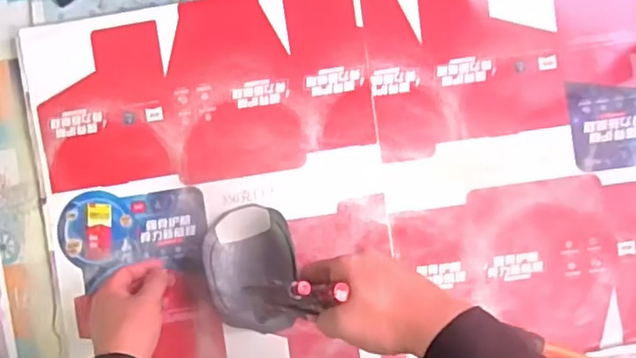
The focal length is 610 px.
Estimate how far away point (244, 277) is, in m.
0.65
